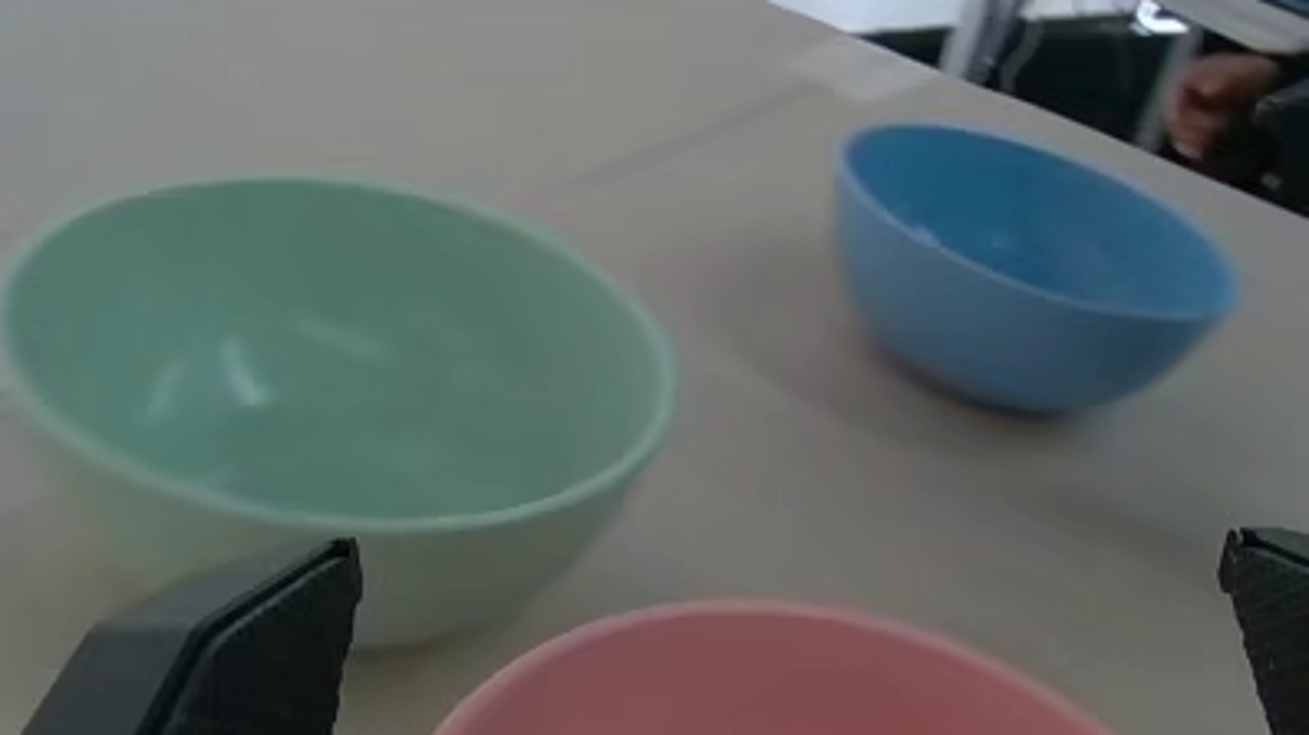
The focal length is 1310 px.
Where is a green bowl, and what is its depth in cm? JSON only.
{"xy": [331, 377], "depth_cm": 31.8}
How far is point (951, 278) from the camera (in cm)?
36.1
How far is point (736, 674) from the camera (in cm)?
22.3
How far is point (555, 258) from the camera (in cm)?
30.4
